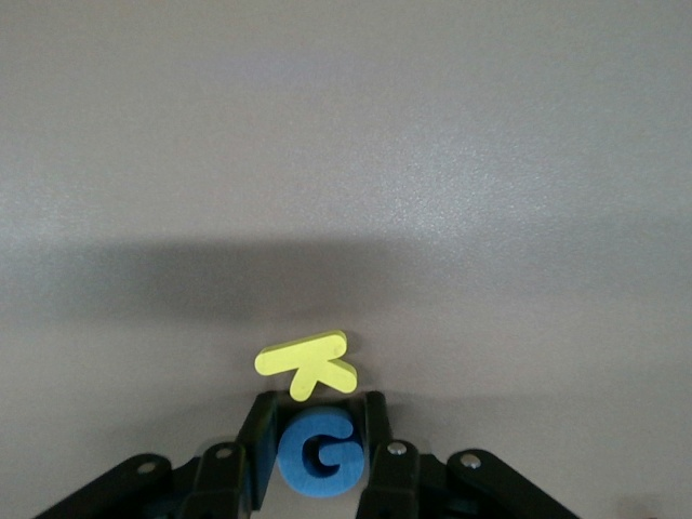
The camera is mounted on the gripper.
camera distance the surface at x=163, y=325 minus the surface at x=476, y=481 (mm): 50
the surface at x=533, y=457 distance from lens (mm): 154
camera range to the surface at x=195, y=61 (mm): 144
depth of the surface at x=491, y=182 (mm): 147
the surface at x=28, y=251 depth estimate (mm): 148
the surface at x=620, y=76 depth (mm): 144
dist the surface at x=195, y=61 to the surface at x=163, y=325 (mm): 94
